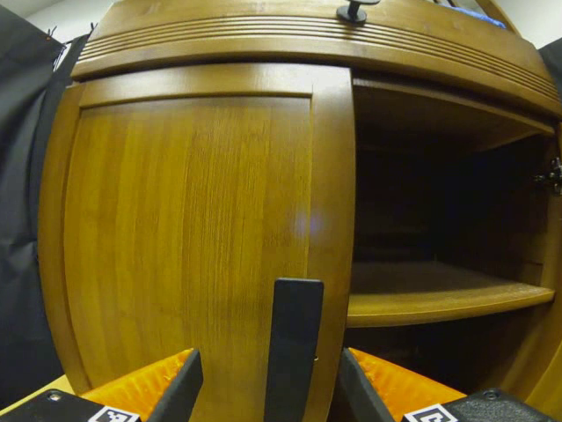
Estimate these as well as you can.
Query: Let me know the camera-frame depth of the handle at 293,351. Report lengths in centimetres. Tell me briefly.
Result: 15.0 cm or so.
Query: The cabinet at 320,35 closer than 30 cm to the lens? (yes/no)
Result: yes
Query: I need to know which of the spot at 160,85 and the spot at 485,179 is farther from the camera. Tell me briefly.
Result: I think the spot at 485,179.
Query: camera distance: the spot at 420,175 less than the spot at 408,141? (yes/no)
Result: no
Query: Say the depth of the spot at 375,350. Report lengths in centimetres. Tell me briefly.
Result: Depth: 52.0 cm.
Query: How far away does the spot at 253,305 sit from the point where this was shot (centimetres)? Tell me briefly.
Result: Roughly 18.7 cm from the viewpoint.
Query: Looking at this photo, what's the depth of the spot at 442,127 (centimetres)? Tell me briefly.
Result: I'd say 29.5 cm.
